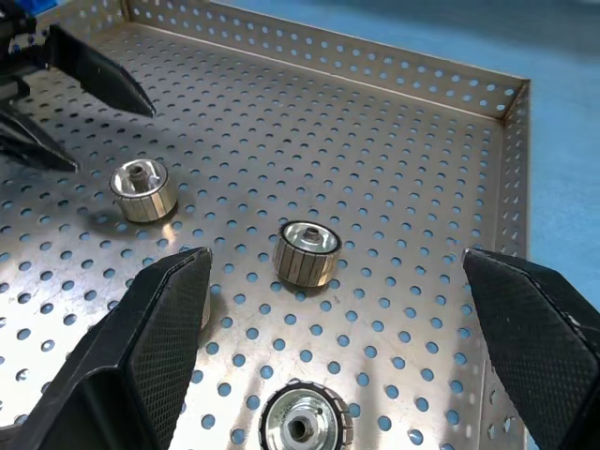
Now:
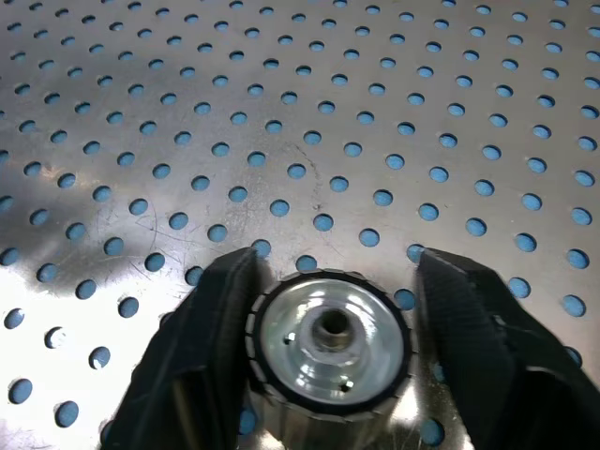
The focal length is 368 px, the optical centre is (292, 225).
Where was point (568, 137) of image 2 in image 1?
[429, 178]
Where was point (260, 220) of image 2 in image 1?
[273, 205]
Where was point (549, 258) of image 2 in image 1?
[412, 227]
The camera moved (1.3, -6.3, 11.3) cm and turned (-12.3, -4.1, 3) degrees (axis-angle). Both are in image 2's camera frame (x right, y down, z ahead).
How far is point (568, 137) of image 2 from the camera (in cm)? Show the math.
Match in image 1: (429, 178)
Lens distortion: too large to triangulate
Depth ≈ 13.4 cm
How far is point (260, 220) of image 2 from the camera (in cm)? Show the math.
Match in image 1: (273, 205)
Lens distortion: small
Without the rotation = (273, 205) rotated by (12.3, 4.1, -3) degrees = (296, 124)
Parallax in y = 124 - 220 = -96 px
Pixels from centre = 124 - 225 = -101 px
Depth = (focal length · move down - pixels from centre · move ahead) / parallax = (368 · (-6.3) - (-101) · 11.3) / (-96) = (-2318.4 - (-1141.3)) / (-96) = -1177.1 / (-96) = 12.3 cm
